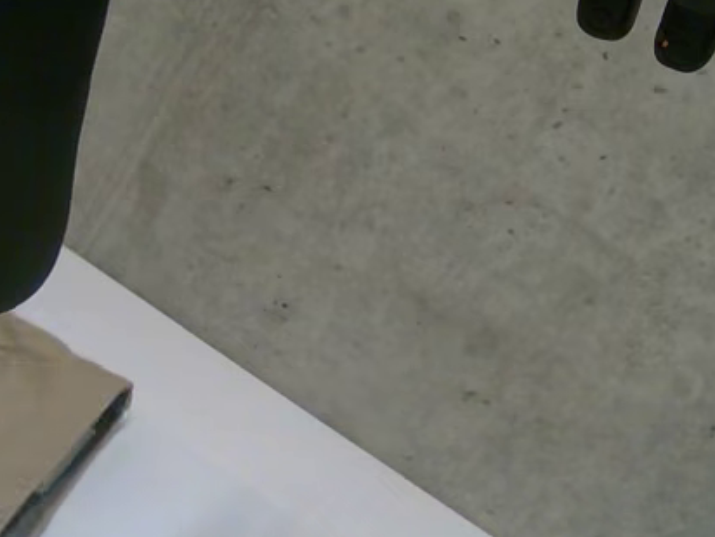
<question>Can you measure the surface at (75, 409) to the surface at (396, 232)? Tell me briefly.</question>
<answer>Between the surface at (75, 409) and the surface at (396, 232), the distance is 13.2in.</answer>
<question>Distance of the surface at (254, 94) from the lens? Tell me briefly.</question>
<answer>From the lens, the surface at (254, 94) is about 26.4in away.</answer>
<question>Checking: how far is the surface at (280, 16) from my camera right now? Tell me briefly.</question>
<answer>The range from the camera to the surface at (280, 16) is 25.7in.</answer>
